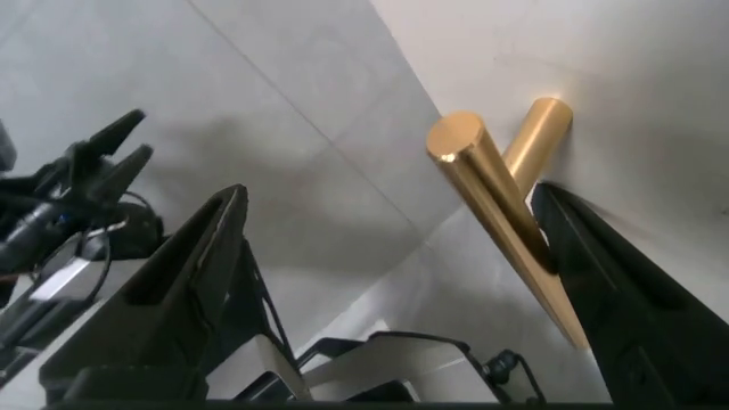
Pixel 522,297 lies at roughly 0.736 metres from the camera.
